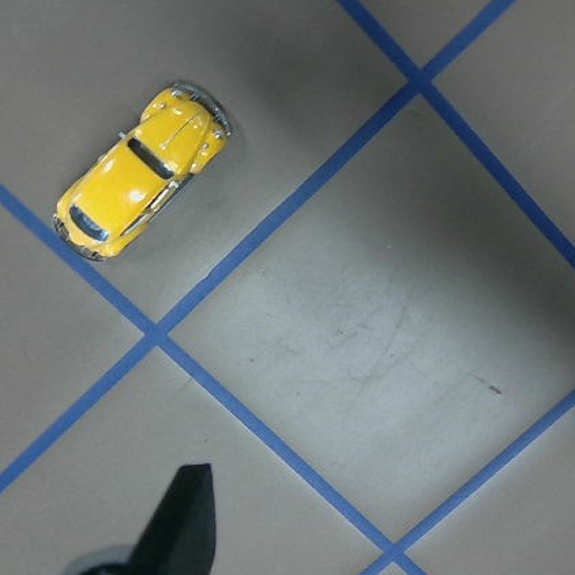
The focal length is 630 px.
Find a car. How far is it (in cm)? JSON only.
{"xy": [142, 171], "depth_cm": 36.2}
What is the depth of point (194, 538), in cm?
13.0
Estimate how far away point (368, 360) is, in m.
0.44
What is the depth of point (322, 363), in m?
0.44
